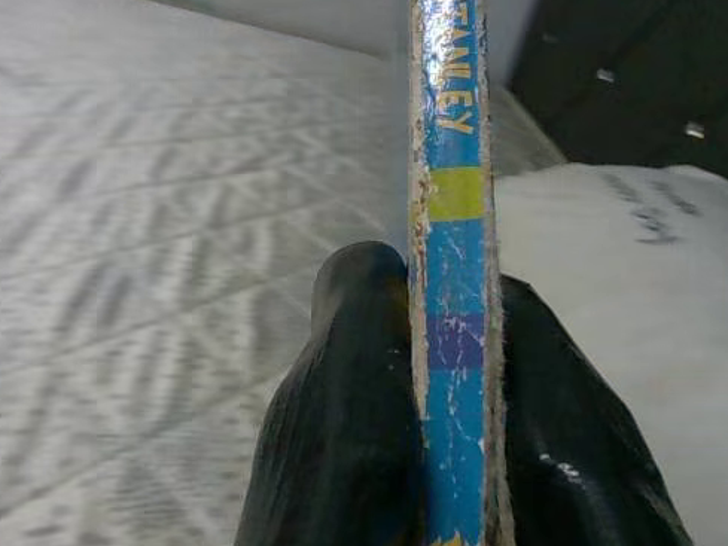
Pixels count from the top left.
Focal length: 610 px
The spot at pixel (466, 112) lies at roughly 2.8 in from the camera.
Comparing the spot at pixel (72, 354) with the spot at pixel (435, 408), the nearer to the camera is the spot at pixel (435, 408).
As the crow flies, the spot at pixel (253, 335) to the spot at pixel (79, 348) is 5.3 in.
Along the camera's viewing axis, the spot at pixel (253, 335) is 20.6 in out.
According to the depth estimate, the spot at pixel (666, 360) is 16.0 in from the camera.
